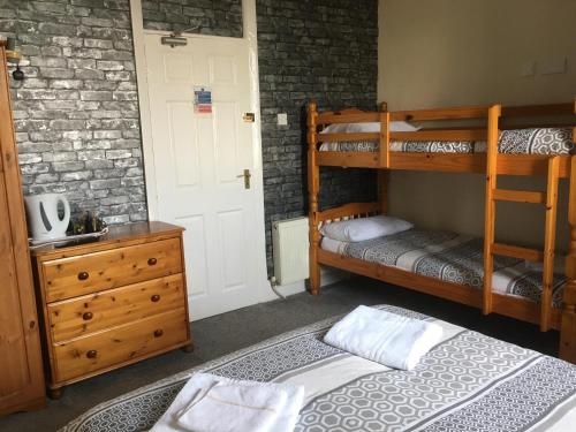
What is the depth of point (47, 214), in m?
2.682
